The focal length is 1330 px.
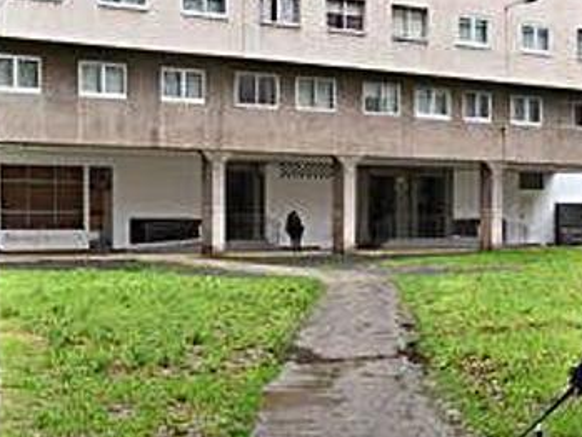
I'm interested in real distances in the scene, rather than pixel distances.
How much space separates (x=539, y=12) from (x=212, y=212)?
1400 centimetres

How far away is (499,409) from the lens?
1339 centimetres

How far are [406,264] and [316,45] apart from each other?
7.58 m

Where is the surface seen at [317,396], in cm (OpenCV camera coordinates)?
(30, 199, 1482)

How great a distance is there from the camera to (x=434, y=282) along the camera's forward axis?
1139 inches

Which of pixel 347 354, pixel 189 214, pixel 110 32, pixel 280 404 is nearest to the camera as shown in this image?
pixel 280 404

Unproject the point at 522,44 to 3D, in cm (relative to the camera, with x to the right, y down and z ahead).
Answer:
(773, -581, 4441)

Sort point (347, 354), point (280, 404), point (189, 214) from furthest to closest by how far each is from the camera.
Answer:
point (189, 214), point (347, 354), point (280, 404)

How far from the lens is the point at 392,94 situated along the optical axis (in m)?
42.4

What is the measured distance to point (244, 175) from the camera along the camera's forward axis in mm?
44605

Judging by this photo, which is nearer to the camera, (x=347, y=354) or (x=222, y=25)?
(x=347, y=354)

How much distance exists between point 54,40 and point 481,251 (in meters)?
17.0

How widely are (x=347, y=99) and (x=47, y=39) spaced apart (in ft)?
35.3

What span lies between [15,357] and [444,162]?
29.4 meters

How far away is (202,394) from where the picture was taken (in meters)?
14.4

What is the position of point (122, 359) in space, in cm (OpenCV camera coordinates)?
(-214, 179, 1686)

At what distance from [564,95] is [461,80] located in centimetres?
540

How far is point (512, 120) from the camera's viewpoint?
4542 cm

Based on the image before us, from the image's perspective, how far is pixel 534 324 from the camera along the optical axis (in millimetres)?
20738

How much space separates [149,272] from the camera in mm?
29831

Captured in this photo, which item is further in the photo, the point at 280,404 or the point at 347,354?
the point at 347,354

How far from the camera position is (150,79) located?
36.6 m

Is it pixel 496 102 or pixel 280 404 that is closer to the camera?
pixel 280 404
